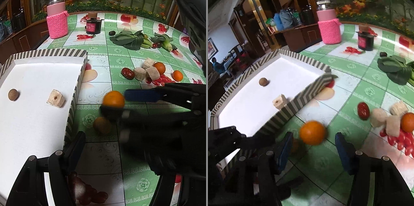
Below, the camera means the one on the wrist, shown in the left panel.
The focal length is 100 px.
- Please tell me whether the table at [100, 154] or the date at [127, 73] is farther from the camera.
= date
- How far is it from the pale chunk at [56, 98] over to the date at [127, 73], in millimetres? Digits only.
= 136
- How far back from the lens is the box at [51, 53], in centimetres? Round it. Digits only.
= 17
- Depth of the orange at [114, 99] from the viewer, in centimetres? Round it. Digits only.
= 13
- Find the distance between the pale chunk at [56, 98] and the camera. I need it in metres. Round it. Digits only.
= 0.13
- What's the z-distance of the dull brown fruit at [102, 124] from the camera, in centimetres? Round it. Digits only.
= 13
